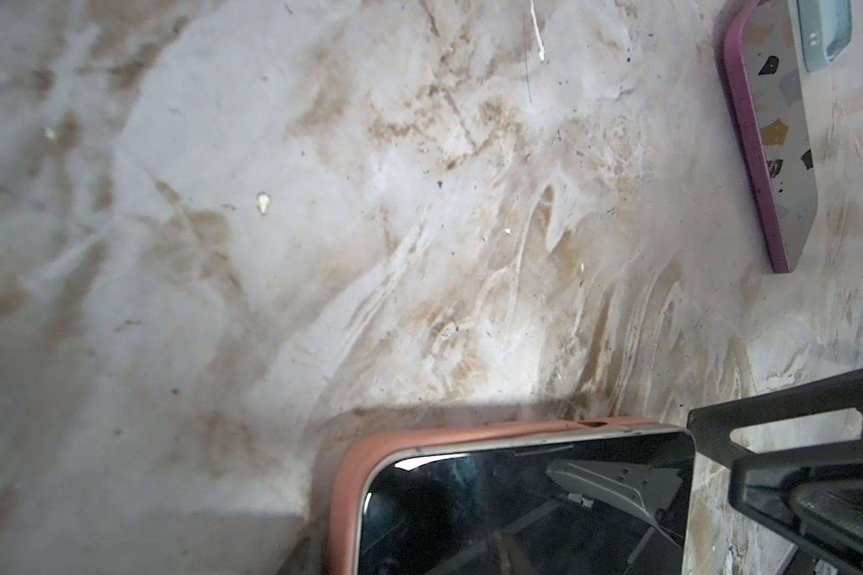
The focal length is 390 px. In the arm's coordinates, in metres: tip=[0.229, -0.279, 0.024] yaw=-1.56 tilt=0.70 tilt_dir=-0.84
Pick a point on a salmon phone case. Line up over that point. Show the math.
Salmon phone case: at (337, 515)
Where the gripper would land: (402, 561)
Offset right in the picture ≈ -0.013 m
Offset up in the picture ≈ 0.011 m
Picture right, in the arm's axes = (cos(yaw), sin(yaw)) = (cos(-1.56), sin(-1.56)) = (0.011, -1.000)
Picture up, in the arm's axes = (-sin(yaw), cos(yaw)) = (1.000, 0.011)
Move = offset right * picture right + offset up * picture up = -0.013 * (0.011, -1.000) + 0.011 * (1.000, 0.011) = (0.011, 0.013) m
New position = tip + move = (0.229, -0.279) + (0.011, 0.013) = (0.240, -0.266) m
Length of the move = sqrt(0.011^2 + 0.013^2) = 0.017 m
Lined up before moving (within 0.02 m)? 0.017 < 0.02, so yes
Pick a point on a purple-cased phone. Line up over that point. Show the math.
Purple-cased phone: at (770, 122)
Where the gripper would land: (402, 561)
Offset right in the picture ≈ 0.233 m
Offset up in the picture ≈ 0.155 m
Picture right, in the arm's axes = (cos(yaw), sin(yaw)) = (cos(-1.56), sin(-1.56)) = (0.011, -1.000)
Picture up, in the arm's axes = (-sin(yaw), cos(yaw)) = (1.000, 0.011)
Move = offset right * picture right + offset up * picture up = 0.233 * (0.011, -1.000) + 0.155 * (1.000, 0.011) = (0.158, -0.231) m
New position = tip + move = (0.229, -0.279) + (0.158, -0.231) = (0.387, -0.510) m
Length of the move = sqrt(0.158^2 + (-0.231)^2) = 0.280 m
Lined up before moving (within 0.02 m)? 0.280 >= 0.02, so no
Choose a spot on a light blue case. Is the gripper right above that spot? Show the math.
Light blue case: at (823, 12)
Where the gripper would land: (402, 561)
Offset right in the picture ≈ 0.315 m
Offset up in the picture ≈ 0.241 m
Picture right, in the arm's axes = (cos(yaw), sin(yaw)) = (cos(-1.56), sin(-1.56)) = (0.011, -1.000)
Picture up, in the arm's axes = (-sin(yaw), cos(yaw)) = (1.000, 0.011)
Move = offset right * picture right + offset up * picture up = 0.315 * (0.011, -1.000) + 0.241 * (1.000, 0.011) = (0.244, -0.312) m
New position = tip + move = (0.229, -0.279) + (0.244, -0.312) = (0.473, -0.591) m
Length of the move = sqrt(0.244^2 + (-0.312)^2) = 0.396 m
Lined up (within 0.02 m)? 0.396 >= 0.02, so no
